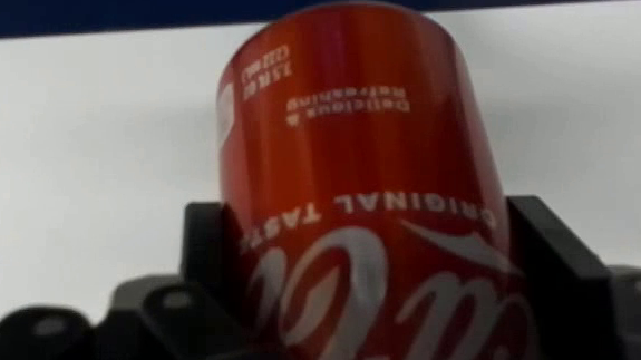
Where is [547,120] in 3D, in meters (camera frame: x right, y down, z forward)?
(0.061, -0.016, 0.232)

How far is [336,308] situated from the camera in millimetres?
133

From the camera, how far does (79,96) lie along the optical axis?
0.210 m

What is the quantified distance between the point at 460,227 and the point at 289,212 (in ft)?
0.096

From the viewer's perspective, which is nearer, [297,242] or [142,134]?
[297,242]

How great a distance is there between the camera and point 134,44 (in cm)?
19.9

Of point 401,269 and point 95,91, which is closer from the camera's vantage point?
point 401,269

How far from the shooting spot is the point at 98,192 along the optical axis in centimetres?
23.8

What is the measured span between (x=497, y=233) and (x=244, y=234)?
45mm

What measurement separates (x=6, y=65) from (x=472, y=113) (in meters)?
0.116

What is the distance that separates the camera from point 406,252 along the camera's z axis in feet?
0.451

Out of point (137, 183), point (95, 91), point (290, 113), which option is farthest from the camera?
point (137, 183)

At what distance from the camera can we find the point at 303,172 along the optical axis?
5.83 inches

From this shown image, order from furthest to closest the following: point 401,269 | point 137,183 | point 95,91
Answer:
point 137,183, point 95,91, point 401,269

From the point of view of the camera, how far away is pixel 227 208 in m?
0.158

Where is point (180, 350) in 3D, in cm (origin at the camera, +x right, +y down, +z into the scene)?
(-1.9, 2.3, 10.9)

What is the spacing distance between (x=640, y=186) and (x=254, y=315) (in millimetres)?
159

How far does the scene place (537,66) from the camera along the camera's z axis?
0.713ft

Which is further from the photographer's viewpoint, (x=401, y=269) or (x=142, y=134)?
(x=142, y=134)

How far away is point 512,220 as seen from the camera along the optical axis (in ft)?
0.528

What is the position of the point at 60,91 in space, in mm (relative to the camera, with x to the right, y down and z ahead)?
(-68, -23, 208)

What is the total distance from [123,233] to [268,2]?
0.308 feet

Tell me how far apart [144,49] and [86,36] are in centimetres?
1.5
